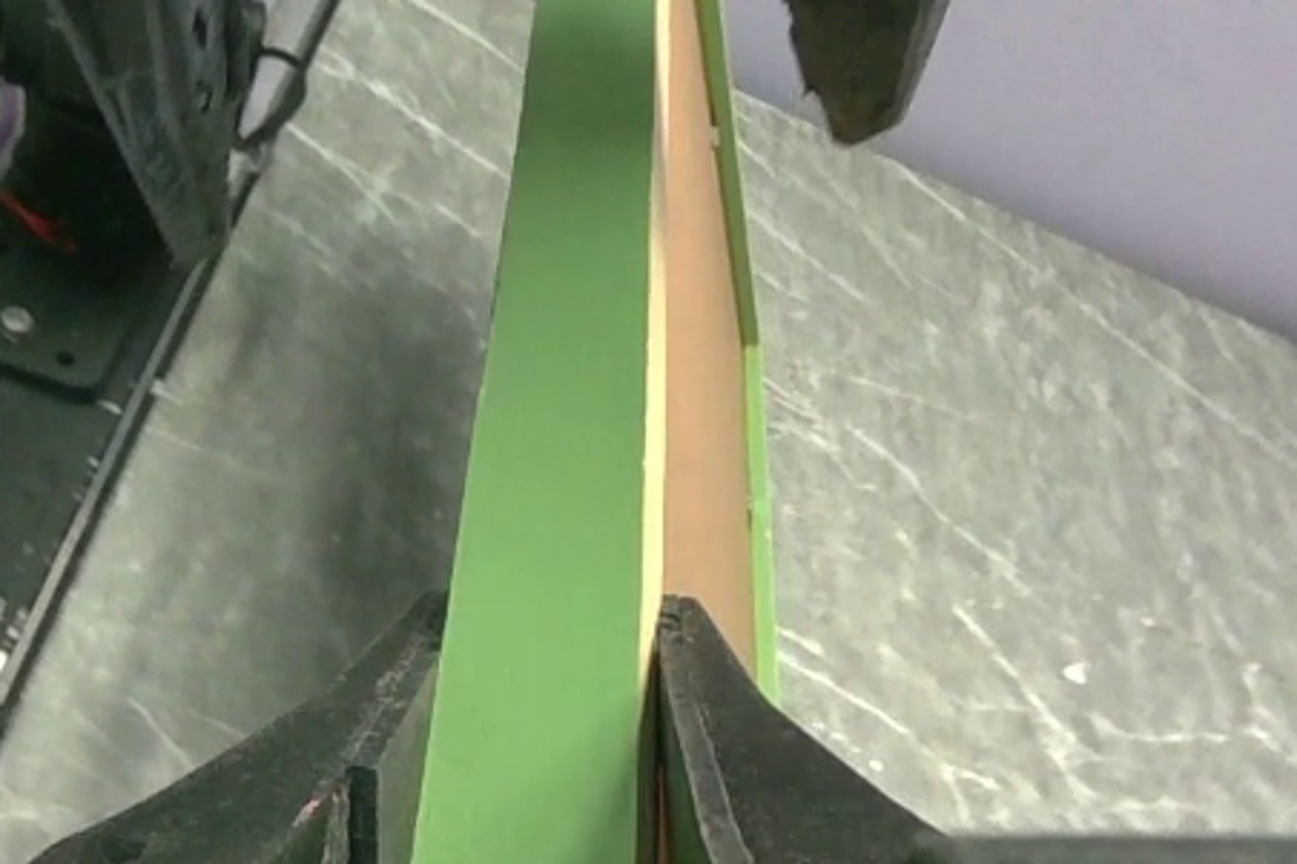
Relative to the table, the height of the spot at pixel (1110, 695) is 0.0 cm.
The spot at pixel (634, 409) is 31.9 cm above the table.
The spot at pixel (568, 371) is 31.4 cm above the table.
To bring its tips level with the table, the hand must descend 29.3 cm.
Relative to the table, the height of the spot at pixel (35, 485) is 0.0 cm.
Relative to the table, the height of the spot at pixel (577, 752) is 32.0 cm.
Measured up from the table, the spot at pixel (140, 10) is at 34.0 cm.
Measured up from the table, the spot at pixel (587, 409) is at 31.6 cm.
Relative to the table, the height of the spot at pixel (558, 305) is 31.3 cm.
